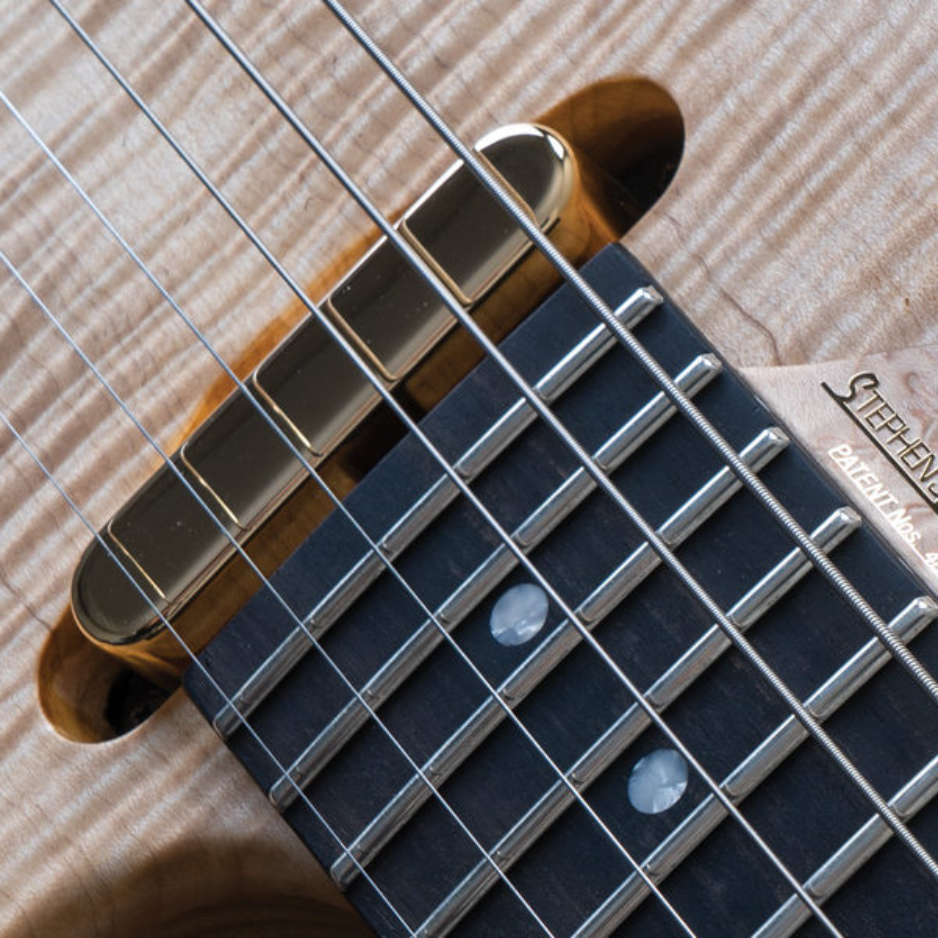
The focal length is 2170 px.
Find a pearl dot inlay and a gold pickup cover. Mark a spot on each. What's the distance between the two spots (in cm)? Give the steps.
Pearl dot inlay: at (519, 615), depth ≈ 19.3 cm
Gold pickup cover: at (330, 402), depth ≈ 20.4 cm
Difference in the image plane ≈ 2.6 cm
Depth difference = 20.4 - 19.3 = 1.1 cm
Straight-line distance = √(difference in the image plane² + depth difference²) = √(2.6² + 1.1²) = 2.8 cm
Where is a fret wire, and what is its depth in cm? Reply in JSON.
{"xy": [552, 655], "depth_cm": 19.1}
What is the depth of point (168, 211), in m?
0.223
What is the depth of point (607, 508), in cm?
19.2
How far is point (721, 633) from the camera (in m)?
0.186
